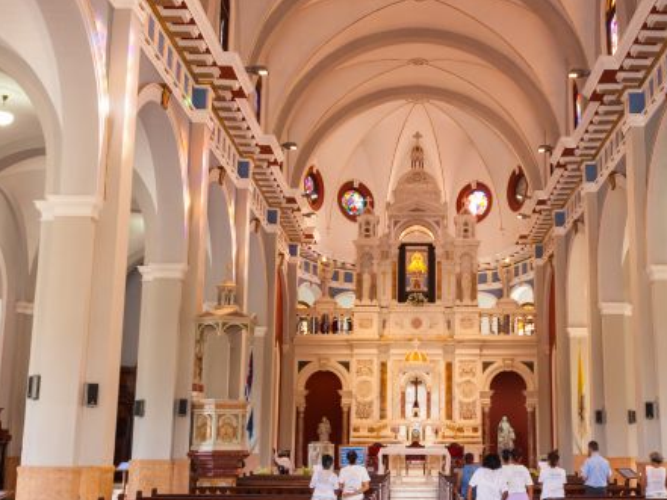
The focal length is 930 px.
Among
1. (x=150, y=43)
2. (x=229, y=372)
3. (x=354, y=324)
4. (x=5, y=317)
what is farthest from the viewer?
(x=354, y=324)

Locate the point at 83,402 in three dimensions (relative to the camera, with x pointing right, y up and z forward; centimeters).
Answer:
(-260, -160, 999)

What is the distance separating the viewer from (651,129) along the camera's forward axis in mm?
14160

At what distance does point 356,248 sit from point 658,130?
18957 millimetres

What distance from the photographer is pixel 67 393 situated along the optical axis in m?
9.83

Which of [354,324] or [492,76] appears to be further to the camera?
[354,324]

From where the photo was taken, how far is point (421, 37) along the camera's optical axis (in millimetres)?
23158

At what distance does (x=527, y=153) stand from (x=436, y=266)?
23.6ft

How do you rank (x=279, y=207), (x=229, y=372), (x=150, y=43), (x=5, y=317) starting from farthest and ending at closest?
1. (x=279, y=207)
2. (x=5, y=317)
3. (x=229, y=372)
4. (x=150, y=43)

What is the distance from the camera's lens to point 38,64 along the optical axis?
11.6m

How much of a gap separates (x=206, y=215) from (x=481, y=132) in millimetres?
17689

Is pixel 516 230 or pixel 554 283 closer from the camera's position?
pixel 554 283

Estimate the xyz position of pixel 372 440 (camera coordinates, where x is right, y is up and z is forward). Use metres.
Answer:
(1.25, -5.96, 29.01)

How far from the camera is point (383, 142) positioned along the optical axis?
1299 inches

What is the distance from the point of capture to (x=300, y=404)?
30.2 meters

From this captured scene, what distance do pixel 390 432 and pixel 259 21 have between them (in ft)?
49.6

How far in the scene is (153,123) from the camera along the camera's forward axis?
44.5 feet

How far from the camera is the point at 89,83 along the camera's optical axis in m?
10.4

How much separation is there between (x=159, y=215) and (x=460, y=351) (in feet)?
56.1

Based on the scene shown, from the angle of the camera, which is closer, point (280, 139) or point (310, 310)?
point (280, 139)

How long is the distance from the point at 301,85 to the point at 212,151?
278 inches

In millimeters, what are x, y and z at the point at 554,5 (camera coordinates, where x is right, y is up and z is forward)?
(4476, 4969, 18433)

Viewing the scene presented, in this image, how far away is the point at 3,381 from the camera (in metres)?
19.4
